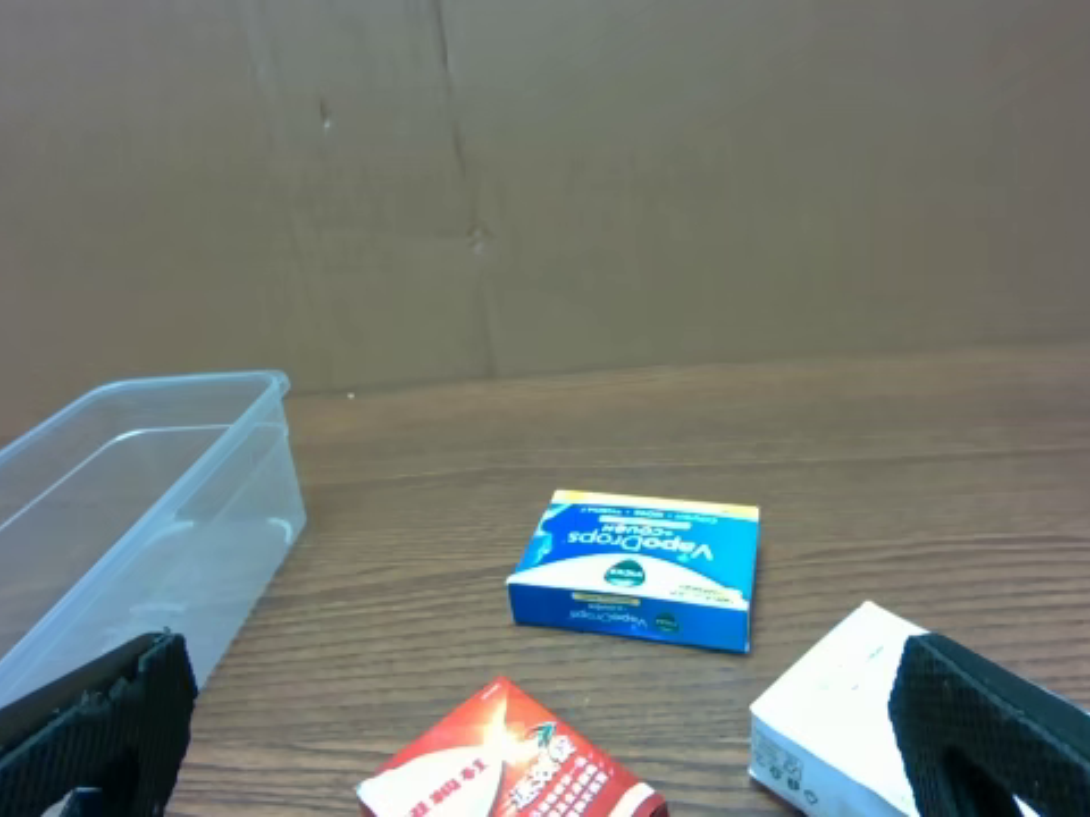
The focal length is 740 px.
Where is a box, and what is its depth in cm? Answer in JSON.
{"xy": [636, 568], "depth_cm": 35.5}
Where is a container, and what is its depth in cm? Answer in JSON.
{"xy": [101, 579], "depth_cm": 27.9}
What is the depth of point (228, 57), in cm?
54.1
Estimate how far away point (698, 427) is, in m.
0.529
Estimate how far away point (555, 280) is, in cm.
59.6
